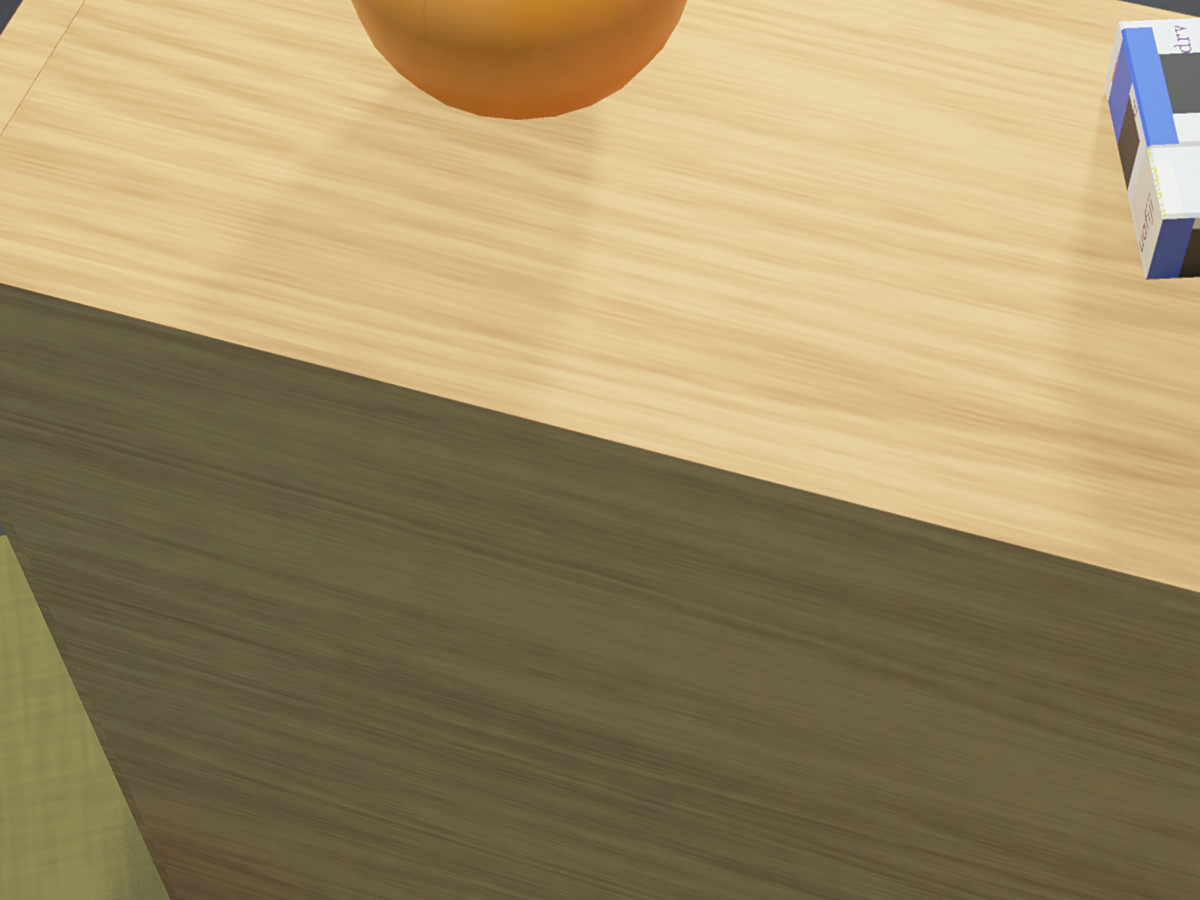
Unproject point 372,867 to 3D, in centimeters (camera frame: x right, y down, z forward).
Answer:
(-7.6, 14.0, 77.3)

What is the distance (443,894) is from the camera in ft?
2.534

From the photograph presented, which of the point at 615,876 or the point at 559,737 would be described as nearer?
the point at 559,737

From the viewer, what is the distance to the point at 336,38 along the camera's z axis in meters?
0.583

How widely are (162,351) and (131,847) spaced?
43.5 centimetres

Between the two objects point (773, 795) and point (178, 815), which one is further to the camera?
point (178, 815)

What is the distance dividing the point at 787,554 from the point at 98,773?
0.500 metres

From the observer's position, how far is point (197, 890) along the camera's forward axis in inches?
33.46

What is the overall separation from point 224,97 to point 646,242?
4.53 inches

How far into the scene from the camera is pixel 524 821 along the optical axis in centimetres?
70.1

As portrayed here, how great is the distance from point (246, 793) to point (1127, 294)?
14.11 inches

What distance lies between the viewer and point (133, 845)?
3.048ft

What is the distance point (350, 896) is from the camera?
0.803 m

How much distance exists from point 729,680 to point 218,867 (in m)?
0.304

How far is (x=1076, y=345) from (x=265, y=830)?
0.369 m

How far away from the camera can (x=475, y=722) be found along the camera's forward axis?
2.148 feet

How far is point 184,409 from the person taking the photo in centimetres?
56.3

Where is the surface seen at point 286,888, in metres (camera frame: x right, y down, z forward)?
(-0.111, 0.155, 0.817)

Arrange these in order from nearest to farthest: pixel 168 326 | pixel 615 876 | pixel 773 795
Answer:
pixel 168 326 → pixel 773 795 → pixel 615 876

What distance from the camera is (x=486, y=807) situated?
2.301 ft

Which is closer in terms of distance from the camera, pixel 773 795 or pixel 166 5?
pixel 166 5

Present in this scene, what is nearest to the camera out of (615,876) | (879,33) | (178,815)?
(879,33)

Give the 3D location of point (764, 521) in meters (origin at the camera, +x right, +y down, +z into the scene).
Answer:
(0.037, 0.016, 0.519)
